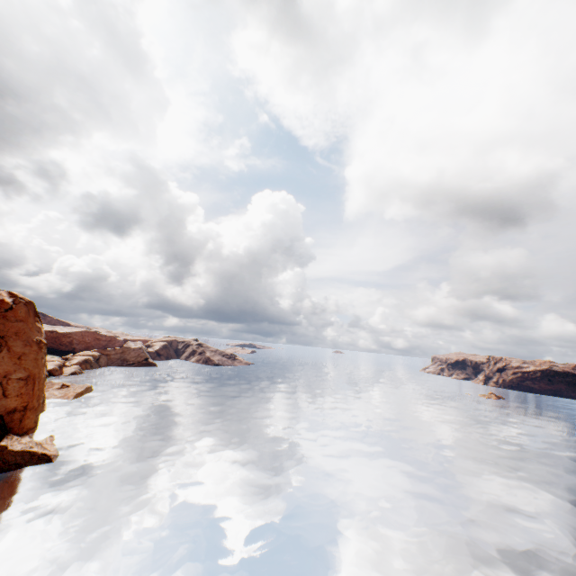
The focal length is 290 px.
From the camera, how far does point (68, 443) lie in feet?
126

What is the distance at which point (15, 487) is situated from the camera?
27.7 m

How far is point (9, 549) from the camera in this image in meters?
20.4

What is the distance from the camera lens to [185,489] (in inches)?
1177

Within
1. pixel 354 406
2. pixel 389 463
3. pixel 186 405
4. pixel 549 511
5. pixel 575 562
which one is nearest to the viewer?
pixel 575 562

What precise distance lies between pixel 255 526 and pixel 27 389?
121ft

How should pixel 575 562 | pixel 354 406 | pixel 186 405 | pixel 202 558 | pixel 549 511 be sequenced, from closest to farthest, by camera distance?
pixel 202 558, pixel 575 562, pixel 549 511, pixel 186 405, pixel 354 406

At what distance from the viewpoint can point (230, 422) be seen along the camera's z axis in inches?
2076

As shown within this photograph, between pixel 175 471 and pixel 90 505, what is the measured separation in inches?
351

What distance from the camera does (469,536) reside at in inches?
1032

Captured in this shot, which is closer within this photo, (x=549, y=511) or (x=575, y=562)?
(x=575, y=562)

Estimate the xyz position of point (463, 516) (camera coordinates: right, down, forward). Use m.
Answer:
(17.98, 23.32, 29.44)

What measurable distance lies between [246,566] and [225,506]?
24.8 feet

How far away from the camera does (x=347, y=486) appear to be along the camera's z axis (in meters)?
33.3

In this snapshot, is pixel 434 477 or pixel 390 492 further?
pixel 434 477

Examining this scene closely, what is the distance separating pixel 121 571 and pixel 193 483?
1187 centimetres

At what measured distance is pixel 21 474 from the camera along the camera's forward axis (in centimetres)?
2991

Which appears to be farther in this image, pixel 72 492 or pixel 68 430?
pixel 68 430

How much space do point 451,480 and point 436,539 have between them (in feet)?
47.5

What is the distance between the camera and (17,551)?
20344 millimetres

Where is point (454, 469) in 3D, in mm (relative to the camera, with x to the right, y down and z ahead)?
(23622, 25660, 40750)

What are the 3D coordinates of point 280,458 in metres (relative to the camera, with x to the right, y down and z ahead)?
(-1.04, 23.26, 39.28)

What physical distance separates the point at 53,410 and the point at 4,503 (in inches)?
1197
